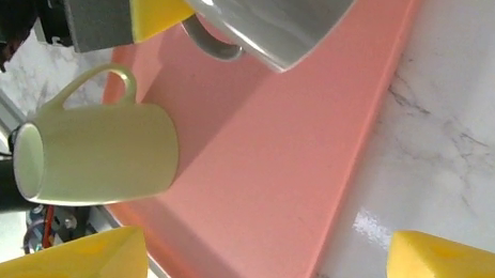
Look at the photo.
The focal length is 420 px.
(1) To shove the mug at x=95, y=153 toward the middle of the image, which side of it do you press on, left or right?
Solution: left
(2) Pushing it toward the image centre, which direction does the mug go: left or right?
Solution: right
